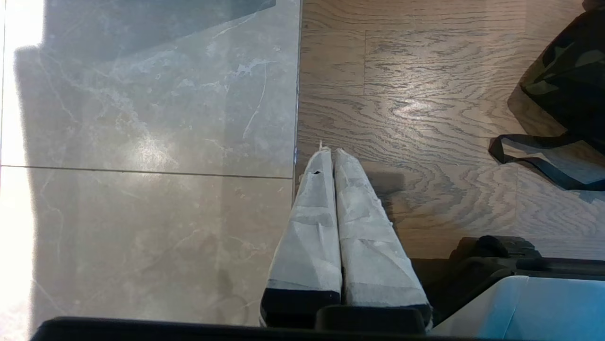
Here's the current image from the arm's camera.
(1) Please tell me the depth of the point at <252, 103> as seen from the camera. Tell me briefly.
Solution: Close to 60.3 cm.
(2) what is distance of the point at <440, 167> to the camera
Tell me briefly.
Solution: Estimated at 59.6 cm.
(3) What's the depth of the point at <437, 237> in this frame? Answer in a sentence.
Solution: That's 59.8 cm.
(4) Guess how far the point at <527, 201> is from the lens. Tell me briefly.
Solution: 59.2 cm.
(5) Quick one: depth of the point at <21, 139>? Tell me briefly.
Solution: Roughly 62.3 cm from the viewpoint.
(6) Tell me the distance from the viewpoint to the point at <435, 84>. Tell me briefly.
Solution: About 59.5 cm from the camera.
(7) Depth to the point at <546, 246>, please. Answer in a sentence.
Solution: The depth is 59.2 cm.
